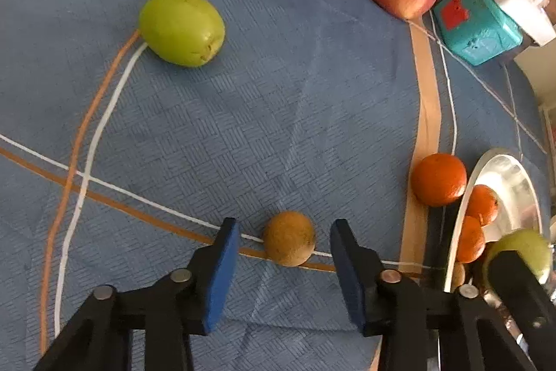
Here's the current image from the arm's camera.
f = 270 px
[INFO] required jaw opening for the small brown fruit near (288, 238): 2.5 centimetres
[INFO] nearer of the small brown fruit near (288, 238) and the blue cloth: the small brown fruit
[INFO] the green fruit near (181, 28) depth from viewpoint: 11.1 centimetres
